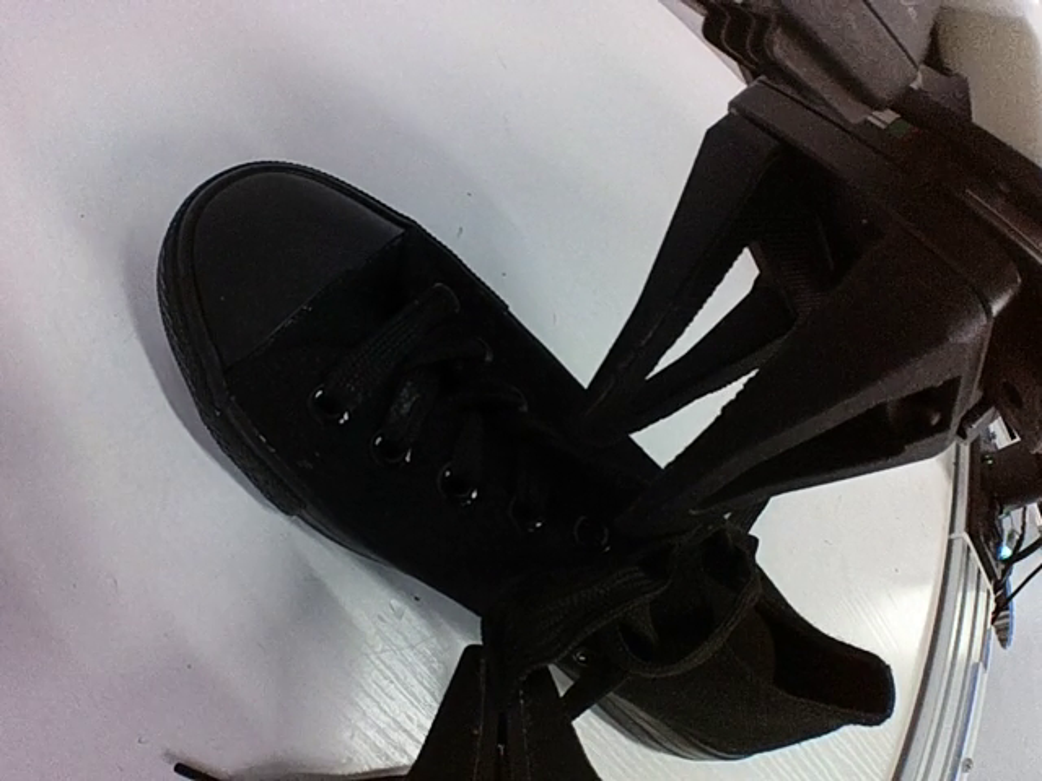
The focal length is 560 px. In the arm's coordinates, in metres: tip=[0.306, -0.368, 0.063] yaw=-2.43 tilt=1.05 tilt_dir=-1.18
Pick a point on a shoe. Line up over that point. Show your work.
Shoe: at (360, 375)
Going straight down, the gripper lands at: (406, 661)
Error right in the image ≈ -0.031 m
Error up in the image ≈ 0.057 m
Image right, in the arm's axes = (cos(yaw), sin(yaw)) = (cos(-2.43), sin(-2.43)) = (-0.757, -0.653)
Image up, in the arm's axes = (-sin(yaw), cos(yaw)) = (0.653, -0.757)
Move = error right × image right + error up × image up = -0.031 × (-0.757, -0.653) + 0.057 × (0.653, -0.757) = (0.061, -0.023) m
Target = tip + move = (0.306, -0.368) + (0.061, -0.023) = (0.367, -0.391) m
Distance to move = √(0.061² + (-0.023)²) = 0.065 m
Lined up before moving (within 0.02 m)? 0.065 ≥ 0.02, so no
